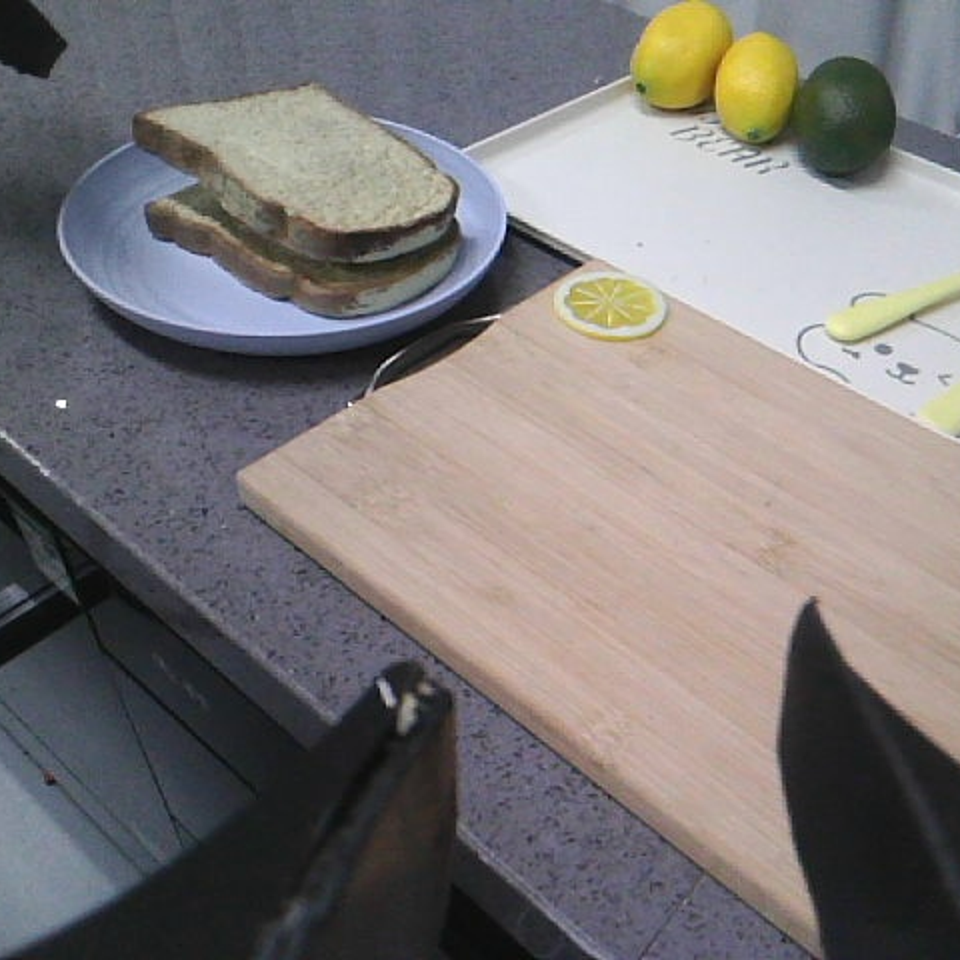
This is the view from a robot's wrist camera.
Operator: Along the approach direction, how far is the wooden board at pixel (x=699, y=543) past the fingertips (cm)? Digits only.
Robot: 26.2
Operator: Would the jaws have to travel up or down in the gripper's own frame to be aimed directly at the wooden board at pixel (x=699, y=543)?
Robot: down
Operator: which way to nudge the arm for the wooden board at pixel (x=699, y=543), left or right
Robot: right
